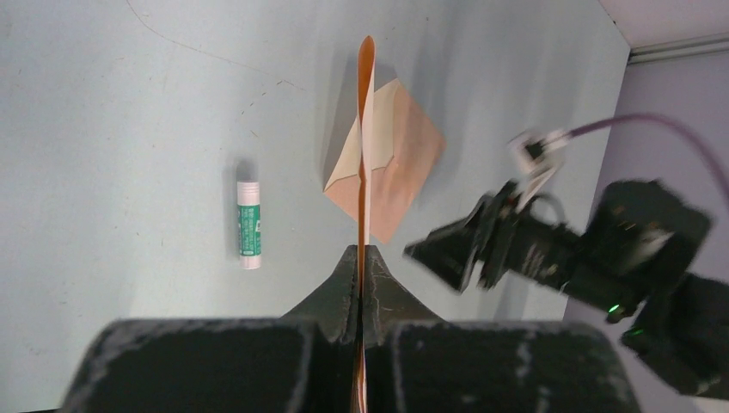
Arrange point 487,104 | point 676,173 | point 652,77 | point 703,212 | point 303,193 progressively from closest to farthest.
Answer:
point 703,212, point 303,193, point 487,104, point 676,173, point 652,77

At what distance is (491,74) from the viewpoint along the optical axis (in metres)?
0.54

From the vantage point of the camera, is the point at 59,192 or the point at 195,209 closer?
the point at 59,192

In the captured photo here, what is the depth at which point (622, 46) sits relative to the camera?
31.01 inches

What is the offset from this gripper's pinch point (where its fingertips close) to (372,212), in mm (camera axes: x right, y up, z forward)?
(8, 12, 294)

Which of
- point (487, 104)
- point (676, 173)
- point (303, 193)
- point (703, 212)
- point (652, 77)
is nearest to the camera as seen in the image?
point (703, 212)

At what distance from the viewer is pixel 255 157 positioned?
0.35 meters

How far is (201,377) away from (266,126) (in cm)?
34.2

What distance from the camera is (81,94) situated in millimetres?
266

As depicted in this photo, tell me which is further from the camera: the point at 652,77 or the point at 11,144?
the point at 652,77

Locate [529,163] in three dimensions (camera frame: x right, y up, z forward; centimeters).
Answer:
(14.6, 3.9, 33.3)

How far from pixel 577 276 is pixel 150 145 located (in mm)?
377

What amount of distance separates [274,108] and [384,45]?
0.15 m

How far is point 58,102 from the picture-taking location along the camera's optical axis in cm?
26.0

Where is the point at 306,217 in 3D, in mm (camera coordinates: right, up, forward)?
(-64, -11, 391)

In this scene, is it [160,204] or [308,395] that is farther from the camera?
[160,204]

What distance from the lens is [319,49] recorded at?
371 millimetres

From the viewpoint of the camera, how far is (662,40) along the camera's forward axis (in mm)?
787

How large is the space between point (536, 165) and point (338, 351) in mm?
330

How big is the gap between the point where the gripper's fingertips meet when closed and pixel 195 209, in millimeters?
230

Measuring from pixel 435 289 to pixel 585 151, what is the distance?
0.47m

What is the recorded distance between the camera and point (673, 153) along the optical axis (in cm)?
76.9

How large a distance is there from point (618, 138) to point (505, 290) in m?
0.51

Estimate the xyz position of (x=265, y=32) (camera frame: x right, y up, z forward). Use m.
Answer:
(-0.094, 0.160, 0.338)

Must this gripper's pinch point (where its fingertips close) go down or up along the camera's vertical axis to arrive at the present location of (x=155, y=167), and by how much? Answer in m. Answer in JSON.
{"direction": "up", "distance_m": 0.051}

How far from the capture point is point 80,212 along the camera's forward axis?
0.28m

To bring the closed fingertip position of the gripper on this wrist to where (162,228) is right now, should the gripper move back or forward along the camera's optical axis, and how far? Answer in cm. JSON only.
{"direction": "forward", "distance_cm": 16.1}
